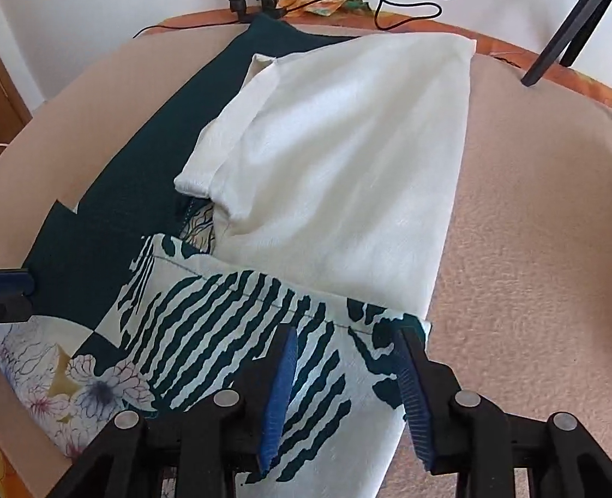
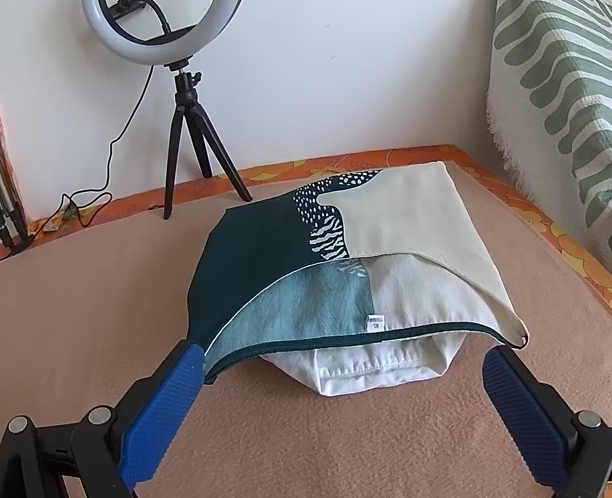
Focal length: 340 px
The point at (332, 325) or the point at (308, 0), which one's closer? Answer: the point at (332, 325)
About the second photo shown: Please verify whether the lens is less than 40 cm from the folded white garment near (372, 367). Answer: yes
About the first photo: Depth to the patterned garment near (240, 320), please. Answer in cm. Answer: ~14.5 cm
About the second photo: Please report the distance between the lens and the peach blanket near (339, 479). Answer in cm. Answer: ~18.4 cm
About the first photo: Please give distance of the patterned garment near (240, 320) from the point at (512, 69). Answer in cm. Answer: ~35.0 cm
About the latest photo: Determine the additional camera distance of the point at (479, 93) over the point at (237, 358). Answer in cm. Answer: ~35.0 cm
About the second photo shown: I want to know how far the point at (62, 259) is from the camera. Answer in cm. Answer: ~42.1 cm
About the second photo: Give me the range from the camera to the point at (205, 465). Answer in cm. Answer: ~19.7 cm
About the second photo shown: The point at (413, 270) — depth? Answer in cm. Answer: ~24.9 cm
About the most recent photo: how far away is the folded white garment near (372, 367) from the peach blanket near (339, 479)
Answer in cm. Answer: ~8.7 cm
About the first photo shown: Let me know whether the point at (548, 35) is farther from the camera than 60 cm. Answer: no
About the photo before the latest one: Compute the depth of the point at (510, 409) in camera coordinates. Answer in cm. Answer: ~11.8 cm
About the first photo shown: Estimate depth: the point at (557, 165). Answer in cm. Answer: ~19.1 cm
